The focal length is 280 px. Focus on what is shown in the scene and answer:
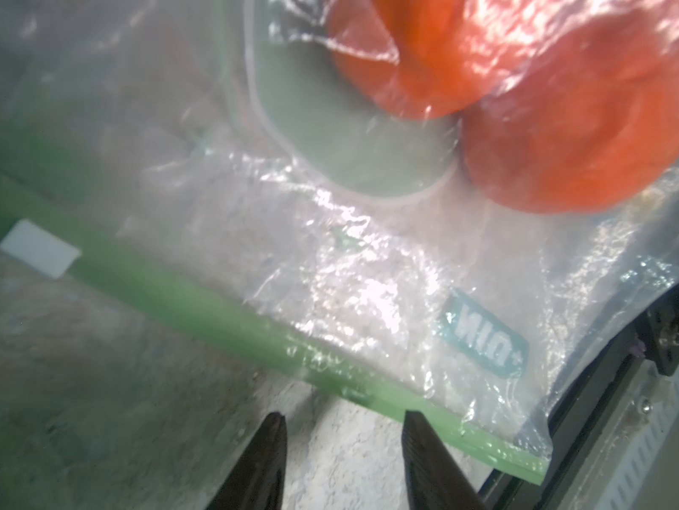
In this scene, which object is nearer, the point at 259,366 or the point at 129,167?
the point at 129,167

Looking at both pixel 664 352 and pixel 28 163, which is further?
pixel 664 352

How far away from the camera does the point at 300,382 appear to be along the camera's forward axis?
4.33 inches

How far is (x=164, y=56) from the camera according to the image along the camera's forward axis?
0.081 m

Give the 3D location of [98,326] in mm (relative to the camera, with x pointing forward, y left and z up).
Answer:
(88, 73, -20)

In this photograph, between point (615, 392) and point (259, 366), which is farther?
point (615, 392)

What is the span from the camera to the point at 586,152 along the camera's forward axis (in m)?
0.087

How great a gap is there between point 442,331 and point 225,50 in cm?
12.6

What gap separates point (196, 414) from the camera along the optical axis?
0.098 meters

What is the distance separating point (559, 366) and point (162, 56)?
0.231m

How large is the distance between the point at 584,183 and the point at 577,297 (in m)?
0.114

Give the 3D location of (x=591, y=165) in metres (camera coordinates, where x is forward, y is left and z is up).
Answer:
(0.089, -0.079, 0.026)

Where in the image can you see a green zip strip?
(189, 287)

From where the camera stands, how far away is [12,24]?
0.074m

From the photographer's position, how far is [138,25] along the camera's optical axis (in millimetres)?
79

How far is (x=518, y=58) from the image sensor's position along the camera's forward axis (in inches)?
2.95

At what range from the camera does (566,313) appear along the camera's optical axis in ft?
0.554

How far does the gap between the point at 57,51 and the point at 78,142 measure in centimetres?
2.1
